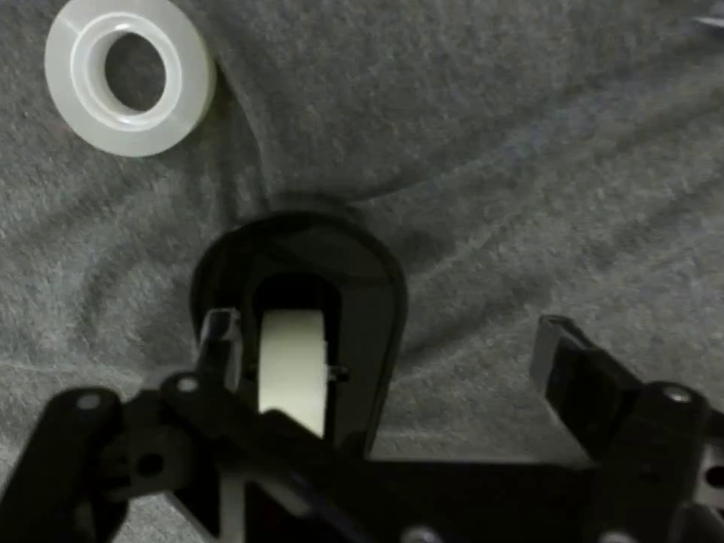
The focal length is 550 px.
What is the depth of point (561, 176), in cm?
20.1
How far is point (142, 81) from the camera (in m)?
0.19
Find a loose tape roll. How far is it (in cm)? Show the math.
Pixel: (130, 75)
Edge pixels: (47, 78), (214, 78)
Size in the image = 214 - 47 = 167 px
Actual size: about 5.4 cm
Depth = focal length * actual size / size in the image = 550 * 5.4 / 167 = 17.8 cm
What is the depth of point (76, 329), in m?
0.23
